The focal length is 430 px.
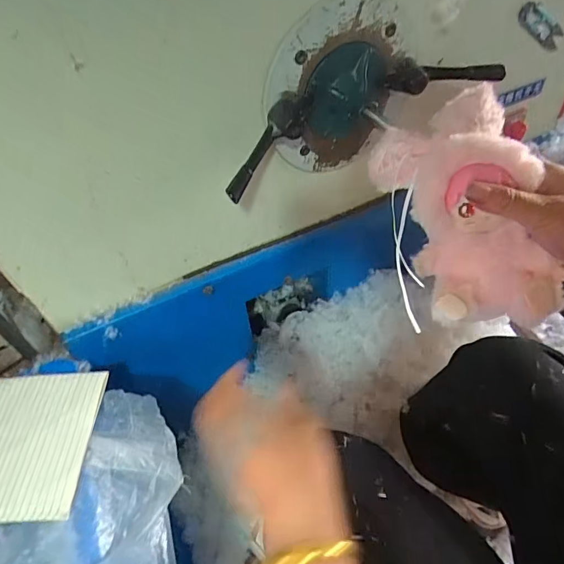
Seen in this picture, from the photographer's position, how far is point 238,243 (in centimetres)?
59.6

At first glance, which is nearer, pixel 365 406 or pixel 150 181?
pixel 150 181

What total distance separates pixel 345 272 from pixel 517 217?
42.6 cm

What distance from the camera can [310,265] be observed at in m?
0.683

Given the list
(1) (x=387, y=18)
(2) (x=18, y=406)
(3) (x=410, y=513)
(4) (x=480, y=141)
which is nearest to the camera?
(4) (x=480, y=141)

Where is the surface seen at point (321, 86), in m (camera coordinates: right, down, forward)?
(0.043, -0.211, 0.465)

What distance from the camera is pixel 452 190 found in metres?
0.342

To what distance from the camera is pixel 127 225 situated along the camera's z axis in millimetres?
506

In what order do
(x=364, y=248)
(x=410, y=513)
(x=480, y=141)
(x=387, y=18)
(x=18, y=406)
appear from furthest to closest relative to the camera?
(x=364, y=248), (x=18, y=406), (x=387, y=18), (x=410, y=513), (x=480, y=141)

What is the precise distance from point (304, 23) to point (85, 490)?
1.779 feet

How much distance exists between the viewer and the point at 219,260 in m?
0.596

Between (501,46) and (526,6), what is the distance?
4.8cm

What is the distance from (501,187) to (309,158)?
10.34 inches

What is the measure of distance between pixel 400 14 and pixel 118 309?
0.484 m

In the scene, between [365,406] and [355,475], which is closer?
[355,475]

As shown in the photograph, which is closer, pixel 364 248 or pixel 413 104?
pixel 413 104

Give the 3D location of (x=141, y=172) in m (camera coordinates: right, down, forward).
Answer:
(-0.149, -0.117, 0.460)

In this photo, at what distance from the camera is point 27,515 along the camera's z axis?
438mm

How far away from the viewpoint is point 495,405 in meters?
0.455

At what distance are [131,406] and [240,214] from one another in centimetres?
28.5

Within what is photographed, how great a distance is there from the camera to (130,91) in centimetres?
39.4

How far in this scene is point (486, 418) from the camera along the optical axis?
18.18 inches

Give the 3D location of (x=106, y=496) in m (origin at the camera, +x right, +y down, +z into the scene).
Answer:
(-0.192, 0.236, 0.474)
